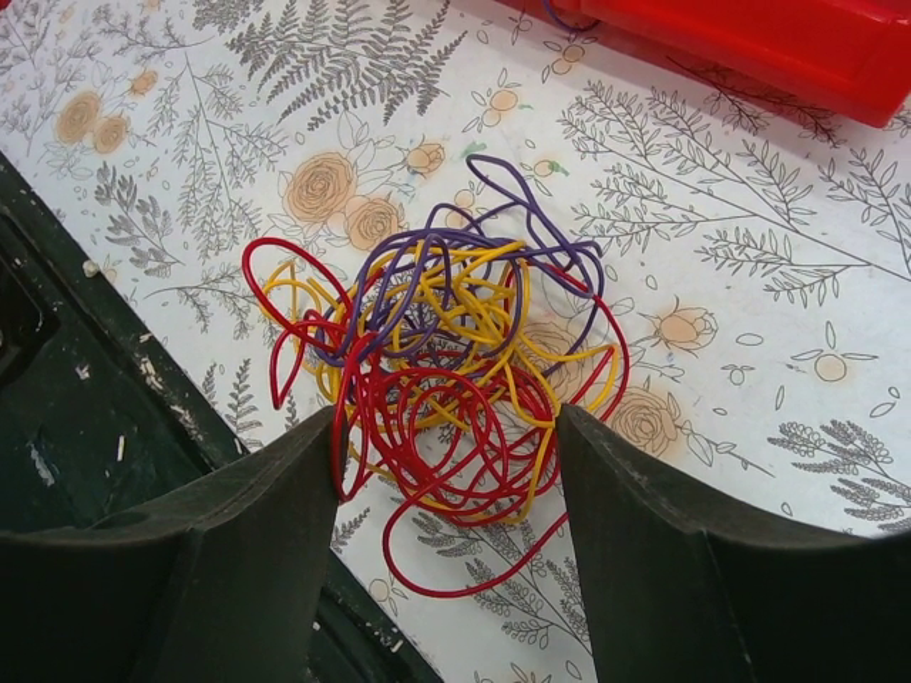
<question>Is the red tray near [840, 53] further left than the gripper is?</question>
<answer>no</answer>
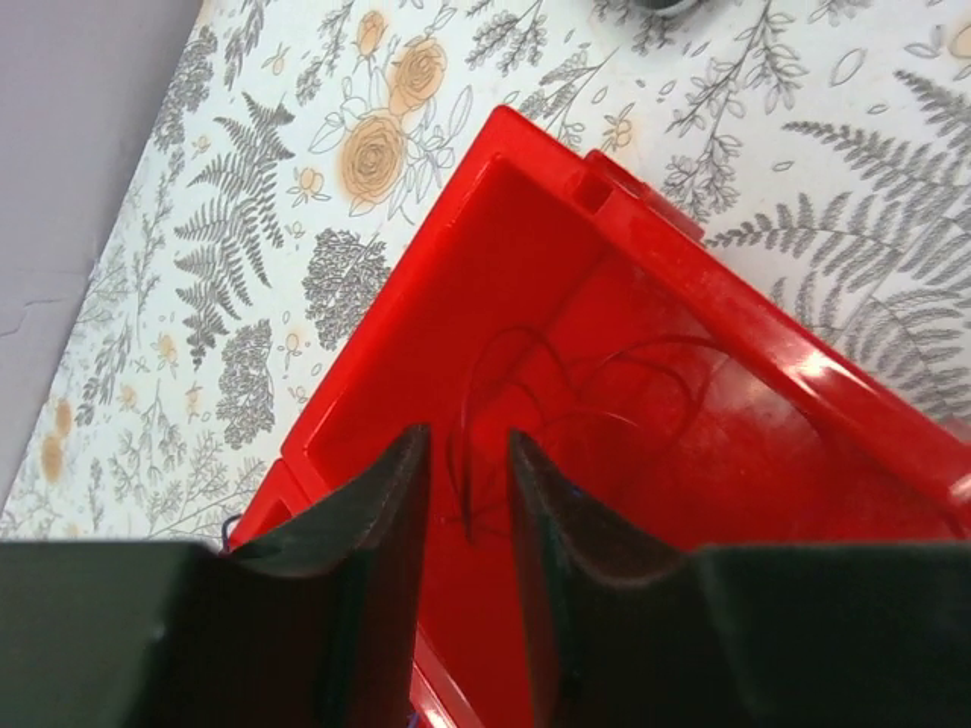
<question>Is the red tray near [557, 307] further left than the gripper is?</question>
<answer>no</answer>
